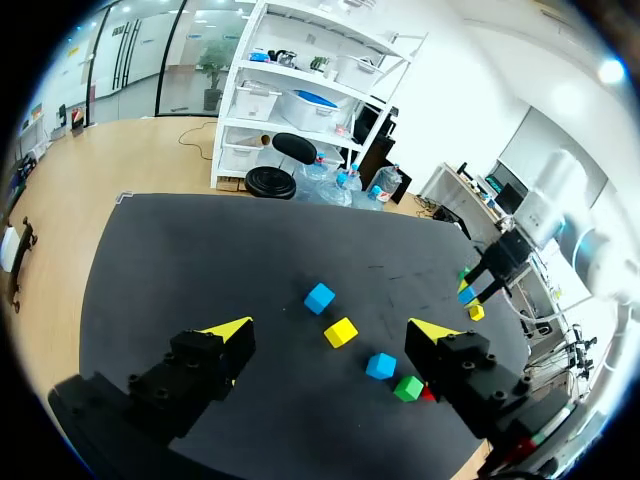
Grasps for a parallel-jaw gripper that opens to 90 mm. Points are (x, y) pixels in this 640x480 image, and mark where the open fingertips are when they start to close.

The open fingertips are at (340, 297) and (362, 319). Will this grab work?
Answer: No

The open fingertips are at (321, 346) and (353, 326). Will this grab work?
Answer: Yes

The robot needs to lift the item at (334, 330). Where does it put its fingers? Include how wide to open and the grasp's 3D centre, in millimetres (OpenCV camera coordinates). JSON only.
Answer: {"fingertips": [[329, 321], [346, 348]], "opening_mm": 47, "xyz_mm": [12, 131, 284]}

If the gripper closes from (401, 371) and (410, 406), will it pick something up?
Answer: Yes

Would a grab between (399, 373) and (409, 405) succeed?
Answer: Yes

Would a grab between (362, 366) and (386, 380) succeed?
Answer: Yes

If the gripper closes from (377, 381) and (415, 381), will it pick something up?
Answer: No

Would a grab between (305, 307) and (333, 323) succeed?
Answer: No

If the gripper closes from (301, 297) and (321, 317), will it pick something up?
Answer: Yes

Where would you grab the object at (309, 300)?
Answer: [[304, 291], [329, 313]]

